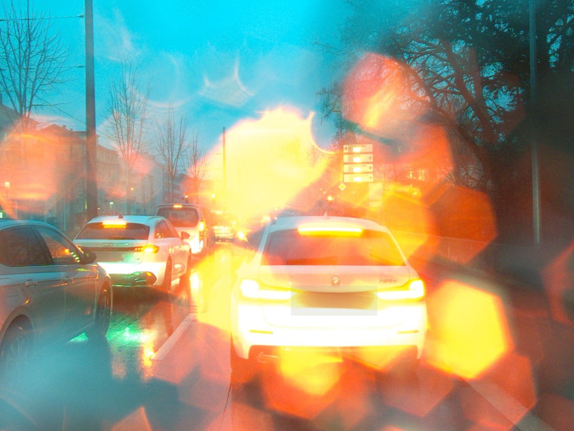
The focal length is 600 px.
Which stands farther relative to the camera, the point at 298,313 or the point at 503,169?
the point at 503,169

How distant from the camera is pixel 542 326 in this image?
27.6ft

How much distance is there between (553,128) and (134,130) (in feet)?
51.8

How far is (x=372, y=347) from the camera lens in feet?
16.2

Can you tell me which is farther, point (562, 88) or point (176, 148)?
point (176, 148)

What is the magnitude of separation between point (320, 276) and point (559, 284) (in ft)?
21.6

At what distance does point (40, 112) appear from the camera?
1401cm

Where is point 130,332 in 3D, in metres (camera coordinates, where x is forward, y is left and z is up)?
(10.33, 2.70, -1.92)

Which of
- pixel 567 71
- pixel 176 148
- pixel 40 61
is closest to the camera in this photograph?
pixel 567 71

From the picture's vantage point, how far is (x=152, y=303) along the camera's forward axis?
10.5m

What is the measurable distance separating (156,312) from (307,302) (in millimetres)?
6174

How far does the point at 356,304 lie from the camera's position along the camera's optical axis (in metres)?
4.95

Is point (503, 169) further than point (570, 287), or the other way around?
point (503, 169)

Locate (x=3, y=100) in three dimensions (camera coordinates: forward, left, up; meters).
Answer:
(13.52, 6.40, 2.47)

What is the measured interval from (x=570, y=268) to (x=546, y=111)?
572 centimetres

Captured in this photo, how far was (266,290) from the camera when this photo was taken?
4.97 metres

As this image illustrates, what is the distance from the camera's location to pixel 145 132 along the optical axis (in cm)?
2464

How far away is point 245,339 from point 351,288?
0.96 meters

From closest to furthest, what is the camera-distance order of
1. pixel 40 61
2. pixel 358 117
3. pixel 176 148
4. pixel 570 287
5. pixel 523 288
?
pixel 570 287 → pixel 523 288 → pixel 40 61 → pixel 358 117 → pixel 176 148

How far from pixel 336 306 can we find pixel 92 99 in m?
16.0

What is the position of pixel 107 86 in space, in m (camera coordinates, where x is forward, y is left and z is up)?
(24.29, 7.27, 4.96)

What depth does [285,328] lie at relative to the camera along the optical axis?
4.94 meters

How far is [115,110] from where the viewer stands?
24307 millimetres
